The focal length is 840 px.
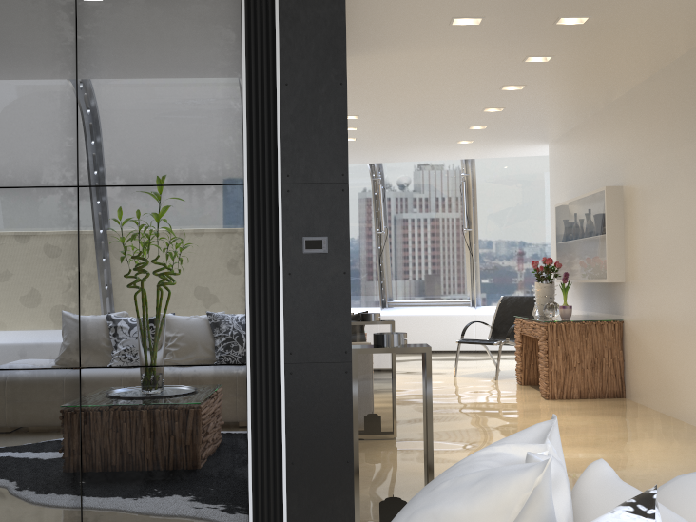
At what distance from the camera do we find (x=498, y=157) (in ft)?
39.2

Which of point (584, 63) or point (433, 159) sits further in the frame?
point (433, 159)

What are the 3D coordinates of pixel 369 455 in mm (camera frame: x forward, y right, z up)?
(3679, 94, -852)

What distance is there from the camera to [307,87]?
12.0 feet

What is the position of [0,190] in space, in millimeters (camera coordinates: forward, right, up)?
(3645, -1484, 301)

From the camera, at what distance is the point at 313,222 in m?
3.65

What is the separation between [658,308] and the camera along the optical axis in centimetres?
716

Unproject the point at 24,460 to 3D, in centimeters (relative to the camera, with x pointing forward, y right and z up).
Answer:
(362, -137, -85)

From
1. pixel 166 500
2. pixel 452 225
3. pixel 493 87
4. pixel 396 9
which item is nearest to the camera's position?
pixel 166 500

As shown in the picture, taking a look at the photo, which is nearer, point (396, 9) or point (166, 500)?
point (166, 500)

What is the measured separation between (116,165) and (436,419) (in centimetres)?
417

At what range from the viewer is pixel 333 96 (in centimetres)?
367

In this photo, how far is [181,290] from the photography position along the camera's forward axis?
364 cm

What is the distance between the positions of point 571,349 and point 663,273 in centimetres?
134

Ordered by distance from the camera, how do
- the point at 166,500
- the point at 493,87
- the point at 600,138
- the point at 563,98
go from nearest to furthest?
the point at 166,500, the point at 493,87, the point at 563,98, the point at 600,138

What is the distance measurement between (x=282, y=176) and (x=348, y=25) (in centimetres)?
242

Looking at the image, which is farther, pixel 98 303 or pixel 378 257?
pixel 378 257

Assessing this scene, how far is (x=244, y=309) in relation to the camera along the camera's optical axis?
143 inches

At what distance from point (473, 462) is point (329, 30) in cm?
279

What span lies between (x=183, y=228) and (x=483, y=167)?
32.7 ft

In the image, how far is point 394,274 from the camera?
13.9m

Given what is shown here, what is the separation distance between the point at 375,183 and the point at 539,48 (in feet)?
23.7

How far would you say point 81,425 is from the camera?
364 cm
